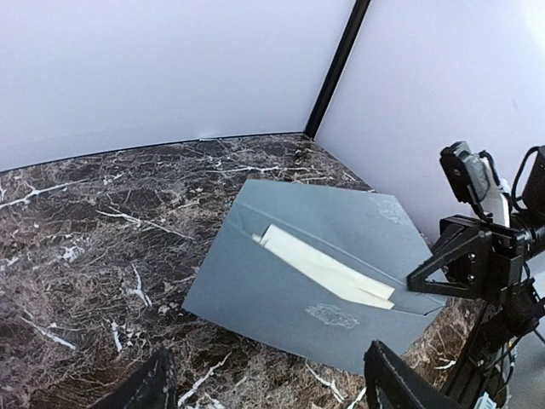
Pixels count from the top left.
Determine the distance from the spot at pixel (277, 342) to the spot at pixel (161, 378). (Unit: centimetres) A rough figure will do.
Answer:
approximately 18 centimetres
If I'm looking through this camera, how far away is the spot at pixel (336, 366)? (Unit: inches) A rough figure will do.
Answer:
approximately 10 inches
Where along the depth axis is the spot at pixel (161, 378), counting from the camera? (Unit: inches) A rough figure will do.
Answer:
approximately 3 inches
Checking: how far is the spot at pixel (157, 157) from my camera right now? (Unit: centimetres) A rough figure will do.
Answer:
approximately 58 centimetres
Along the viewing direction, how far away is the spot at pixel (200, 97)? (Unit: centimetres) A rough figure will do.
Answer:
approximately 64 centimetres
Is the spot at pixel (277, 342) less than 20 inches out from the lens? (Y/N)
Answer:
Y
